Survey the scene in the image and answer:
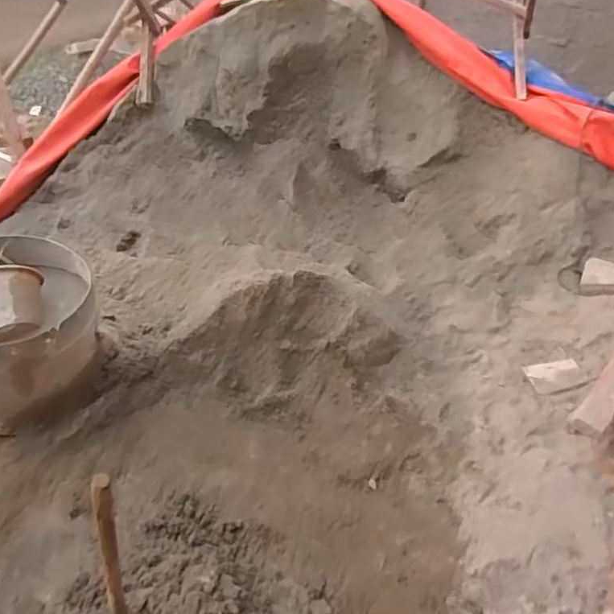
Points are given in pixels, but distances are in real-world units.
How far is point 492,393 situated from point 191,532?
112.4cm

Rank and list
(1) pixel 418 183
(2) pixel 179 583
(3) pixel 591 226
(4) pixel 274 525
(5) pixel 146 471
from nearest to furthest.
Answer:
(2) pixel 179 583
(4) pixel 274 525
(5) pixel 146 471
(3) pixel 591 226
(1) pixel 418 183

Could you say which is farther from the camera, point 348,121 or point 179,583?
point 348,121

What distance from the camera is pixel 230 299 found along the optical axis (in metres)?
2.142

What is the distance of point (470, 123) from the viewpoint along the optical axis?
8.770ft

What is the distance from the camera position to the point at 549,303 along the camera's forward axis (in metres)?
2.385

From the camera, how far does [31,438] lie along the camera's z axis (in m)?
1.905

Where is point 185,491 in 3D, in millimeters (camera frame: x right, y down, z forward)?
(-381, 575, 1816)

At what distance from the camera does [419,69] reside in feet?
8.724

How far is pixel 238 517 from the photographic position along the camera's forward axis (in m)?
1.738

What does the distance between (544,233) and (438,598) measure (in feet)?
5.323

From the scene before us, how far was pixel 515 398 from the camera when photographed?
6.698ft

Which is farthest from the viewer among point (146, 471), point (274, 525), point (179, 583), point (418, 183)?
point (418, 183)

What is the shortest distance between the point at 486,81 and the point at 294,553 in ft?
7.106

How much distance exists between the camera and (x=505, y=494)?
1750 millimetres

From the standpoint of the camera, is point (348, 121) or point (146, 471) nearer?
point (146, 471)

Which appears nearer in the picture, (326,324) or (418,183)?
(326,324)

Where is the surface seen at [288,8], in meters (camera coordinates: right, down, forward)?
(-0.085, -1.374, 2.599)

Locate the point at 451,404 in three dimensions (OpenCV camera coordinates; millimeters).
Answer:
(514, 343, 2037)

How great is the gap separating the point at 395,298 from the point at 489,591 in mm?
1116

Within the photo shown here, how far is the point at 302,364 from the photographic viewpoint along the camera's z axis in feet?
6.945

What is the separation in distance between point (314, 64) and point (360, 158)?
0.497 m

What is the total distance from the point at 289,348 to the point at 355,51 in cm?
147.3
